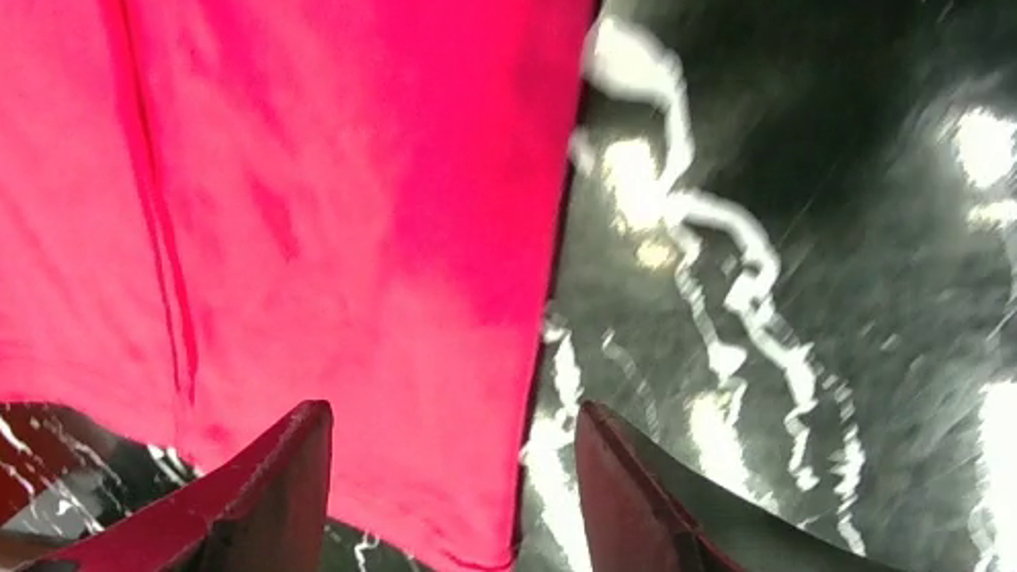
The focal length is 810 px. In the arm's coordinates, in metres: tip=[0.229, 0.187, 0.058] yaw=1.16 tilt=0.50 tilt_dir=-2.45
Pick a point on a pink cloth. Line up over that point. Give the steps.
Pink cloth: pixel (214, 89)
Going straight down, the gripper lands at: (548, 285)
Offset right in the picture ≈ -0.083 m
Offset up in the picture ≈ 0.036 m
Picture right, in the arm's axes = (cos(yaw), sin(yaw)) = (cos(1.16), sin(1.16)) = (0.399, 0.917)
Picture up, in the arm's axes = (-sin(yaw), cos(yaw)) = (-0.917, 0.399)
Move = offset right × picture right + offset up × picture up = -0.083 × (0.399, 0.917) + 0.036 × (-0.917, 0.399) = (-0.066, -0.062) m
New position = tip + move = (0.229, 0.187) + (-0.066, -0.062) = (0.163, 0.125) m
Length of the move = √((-0.066)² + (-0.062)²) = 0.091 m
Lined up before the move (within 0.02 m)? 0.091 ≥ 0.02, so no
